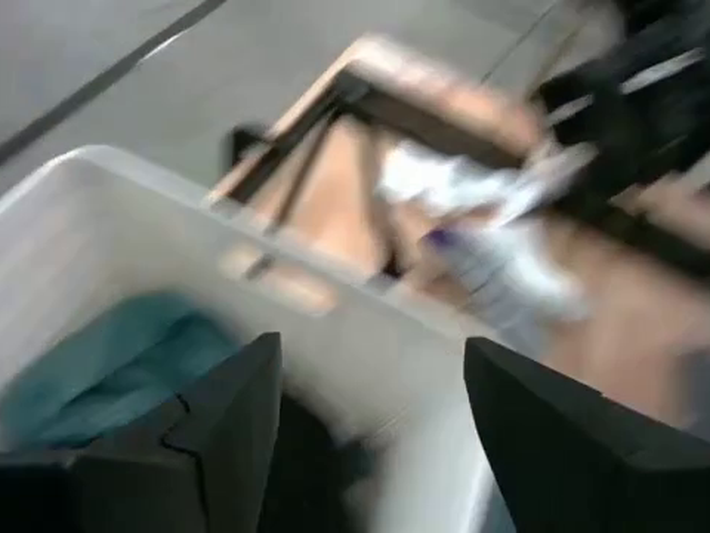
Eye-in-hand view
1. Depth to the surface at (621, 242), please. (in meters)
0.655 meters
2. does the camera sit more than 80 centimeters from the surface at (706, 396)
no
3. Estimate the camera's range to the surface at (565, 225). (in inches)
25.7 inches
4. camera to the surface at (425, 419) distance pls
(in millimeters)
363 millimeters
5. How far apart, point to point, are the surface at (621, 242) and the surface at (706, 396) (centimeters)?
21.0 centimeters
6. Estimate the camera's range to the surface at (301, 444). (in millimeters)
404 millimeters
